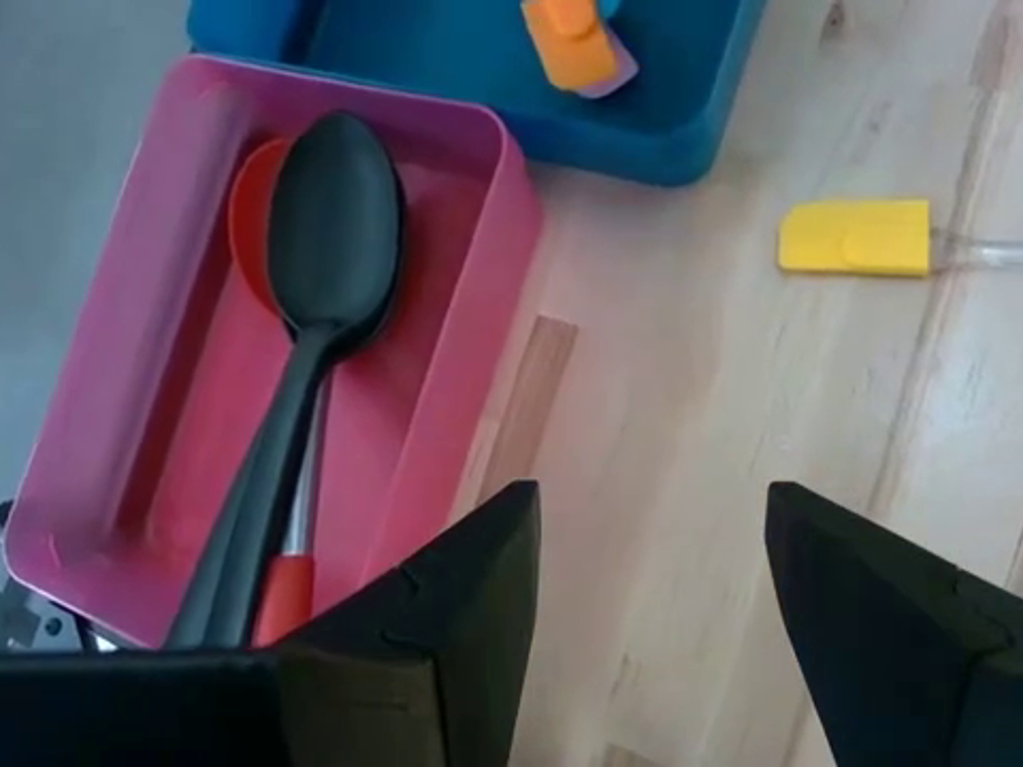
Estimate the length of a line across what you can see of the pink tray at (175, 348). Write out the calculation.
True span ≈ 19.9 cm
Edge pixels: (88, 298), (474, 432)
Apparent span = √((474 - 88)² + (432 - 298)²) = 409 px
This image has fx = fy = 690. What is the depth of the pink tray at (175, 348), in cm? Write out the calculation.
Depth = focal length × true span / apparent span = 690 × 19.9 / 409 = 33.6 cm
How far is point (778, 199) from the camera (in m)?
0.303
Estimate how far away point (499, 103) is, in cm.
34.3
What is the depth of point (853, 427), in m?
0.284
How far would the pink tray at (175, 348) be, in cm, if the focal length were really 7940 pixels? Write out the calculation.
Depth = focal length × true span / apparent span = 7940 × 19.9 / 409 = 386.3 cm
